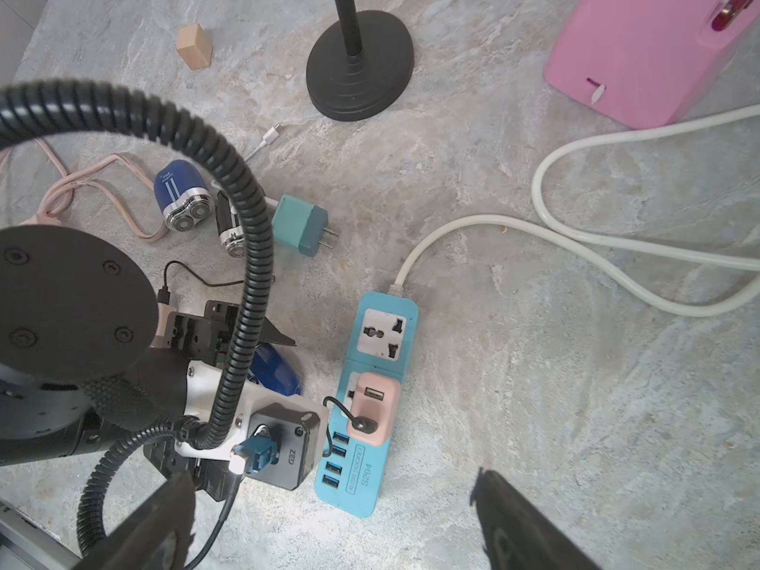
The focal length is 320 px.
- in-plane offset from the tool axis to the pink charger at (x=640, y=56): right by 22 centimeters, then up by 13 centimeters
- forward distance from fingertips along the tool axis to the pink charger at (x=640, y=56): 22 centimeters
